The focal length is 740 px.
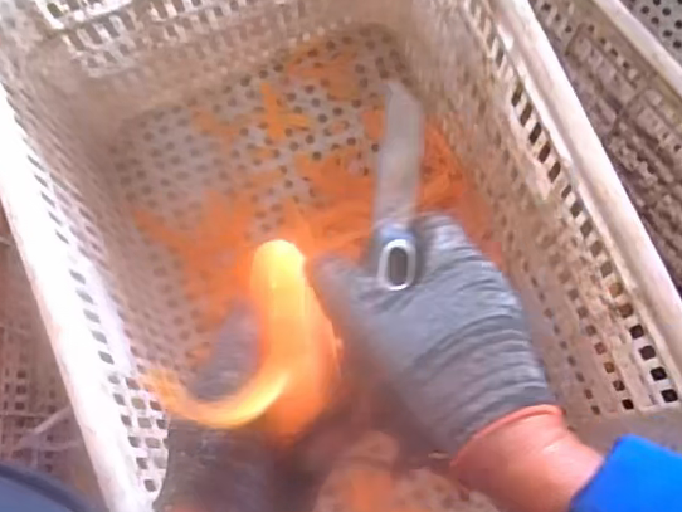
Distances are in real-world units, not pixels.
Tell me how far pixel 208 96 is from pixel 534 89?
0.458m

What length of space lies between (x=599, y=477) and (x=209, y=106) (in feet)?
2.369

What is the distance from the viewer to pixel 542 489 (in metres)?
0.299

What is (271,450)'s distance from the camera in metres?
0.349

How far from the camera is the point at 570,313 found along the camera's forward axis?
69.3cm

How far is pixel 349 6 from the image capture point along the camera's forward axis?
0.911 metres

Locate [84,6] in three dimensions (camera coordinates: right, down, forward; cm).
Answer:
(-24.2, -23.2, 72.2)

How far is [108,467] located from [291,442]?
21.0cm

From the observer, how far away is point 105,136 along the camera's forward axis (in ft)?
2.942

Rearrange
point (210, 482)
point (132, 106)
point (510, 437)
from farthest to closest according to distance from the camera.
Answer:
point (132, 106) > point (210, 482) > point (510, 437)

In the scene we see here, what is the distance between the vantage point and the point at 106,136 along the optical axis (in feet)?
2.944

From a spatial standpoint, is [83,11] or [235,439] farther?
[83,11]

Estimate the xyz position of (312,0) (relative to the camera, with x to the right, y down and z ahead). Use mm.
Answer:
(-32, -285, 868)

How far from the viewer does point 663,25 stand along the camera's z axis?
0.923 meters

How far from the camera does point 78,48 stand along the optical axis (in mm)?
772

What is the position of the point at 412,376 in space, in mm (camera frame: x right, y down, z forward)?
(31, 53, 316)

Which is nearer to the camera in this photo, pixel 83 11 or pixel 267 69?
pixel 83 11

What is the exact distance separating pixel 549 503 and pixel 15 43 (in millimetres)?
639

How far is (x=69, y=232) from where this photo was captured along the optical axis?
63.6 centimetres

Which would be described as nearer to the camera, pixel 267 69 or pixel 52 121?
pixel 52 121

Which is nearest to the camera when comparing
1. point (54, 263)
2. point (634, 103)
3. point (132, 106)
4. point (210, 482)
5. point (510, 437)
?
point (510, 437)

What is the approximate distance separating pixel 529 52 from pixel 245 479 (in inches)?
15.64

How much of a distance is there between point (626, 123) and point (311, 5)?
376 mm
